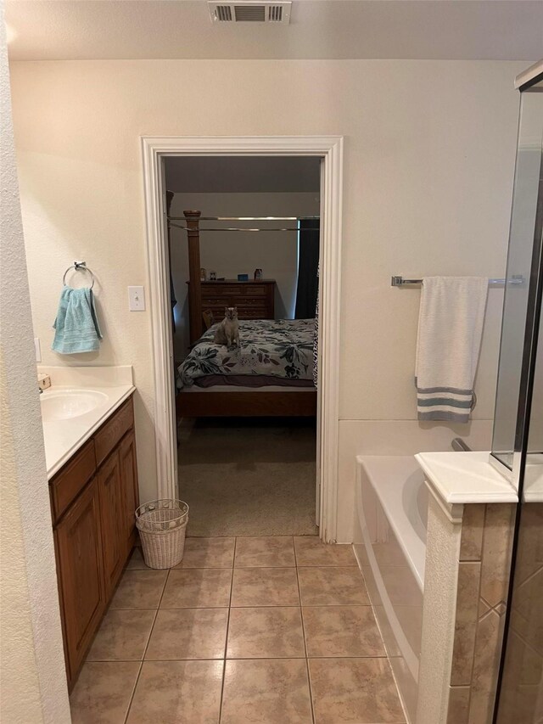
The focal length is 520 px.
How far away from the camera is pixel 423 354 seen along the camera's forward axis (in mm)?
2480

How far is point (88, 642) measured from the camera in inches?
75.3

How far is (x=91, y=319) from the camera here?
2.46 m

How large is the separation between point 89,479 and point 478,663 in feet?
4.54

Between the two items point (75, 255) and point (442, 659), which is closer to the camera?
point (442, 659)

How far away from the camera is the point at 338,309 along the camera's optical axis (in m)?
2.51

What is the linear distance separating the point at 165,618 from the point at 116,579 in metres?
0.28

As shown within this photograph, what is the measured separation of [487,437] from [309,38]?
2021 millimetres

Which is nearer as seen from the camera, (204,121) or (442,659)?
(442,659)

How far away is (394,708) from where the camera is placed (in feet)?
5.77

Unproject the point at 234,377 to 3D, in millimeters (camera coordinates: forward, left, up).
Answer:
(4086, 291, -120)

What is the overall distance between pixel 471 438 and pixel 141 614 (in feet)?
5.84

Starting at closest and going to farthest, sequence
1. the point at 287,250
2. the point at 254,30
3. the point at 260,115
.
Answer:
the point at 254,30 → the point at 260,115 → the point at 287,250

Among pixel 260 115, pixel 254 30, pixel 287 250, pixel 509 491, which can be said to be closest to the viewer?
pixel 509 491

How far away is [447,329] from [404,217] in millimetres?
569

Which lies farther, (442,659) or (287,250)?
(287,250)

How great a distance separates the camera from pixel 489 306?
8.19ft

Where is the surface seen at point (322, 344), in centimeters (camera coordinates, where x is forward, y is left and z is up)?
(256, -25, 9)

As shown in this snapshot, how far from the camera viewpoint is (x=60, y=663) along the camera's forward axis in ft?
3.81

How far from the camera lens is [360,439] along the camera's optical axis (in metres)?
2.65

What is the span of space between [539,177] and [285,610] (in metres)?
1.94

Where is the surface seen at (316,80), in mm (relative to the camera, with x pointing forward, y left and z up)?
(2322, -200, 1263)

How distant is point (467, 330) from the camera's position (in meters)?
2.46
